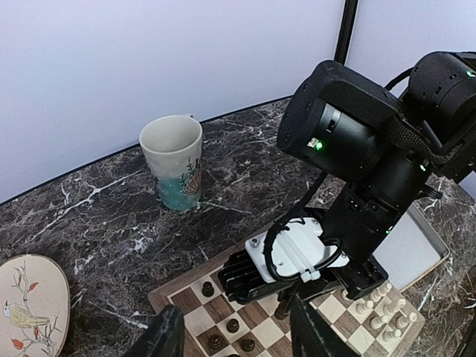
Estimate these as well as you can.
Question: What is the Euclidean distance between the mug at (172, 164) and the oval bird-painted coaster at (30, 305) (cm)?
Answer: 32.3

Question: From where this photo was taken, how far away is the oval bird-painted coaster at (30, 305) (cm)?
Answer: 27.5

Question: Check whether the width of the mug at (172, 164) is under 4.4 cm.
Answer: No.

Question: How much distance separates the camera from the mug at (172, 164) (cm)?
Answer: 34.0

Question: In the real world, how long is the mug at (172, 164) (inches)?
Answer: 6.1

